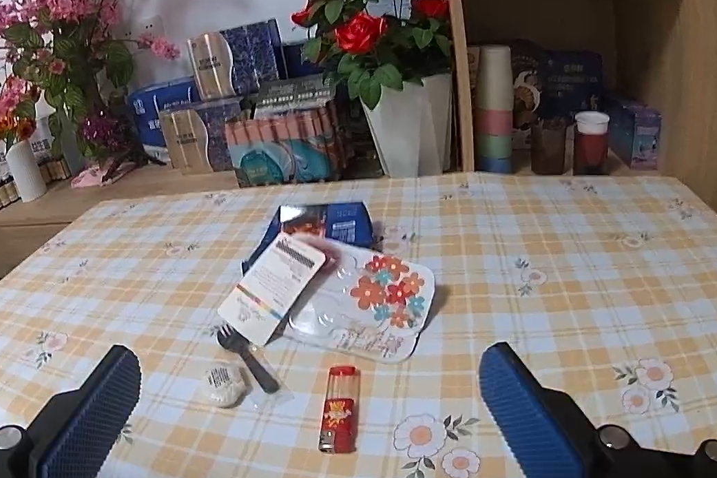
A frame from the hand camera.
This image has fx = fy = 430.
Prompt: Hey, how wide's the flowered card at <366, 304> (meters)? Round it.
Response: That'd be about 0.12 meters.

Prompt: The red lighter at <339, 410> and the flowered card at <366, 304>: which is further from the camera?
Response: The flowered card.

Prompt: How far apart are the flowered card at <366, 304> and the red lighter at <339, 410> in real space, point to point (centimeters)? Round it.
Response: Estimated: 12 centimeters.

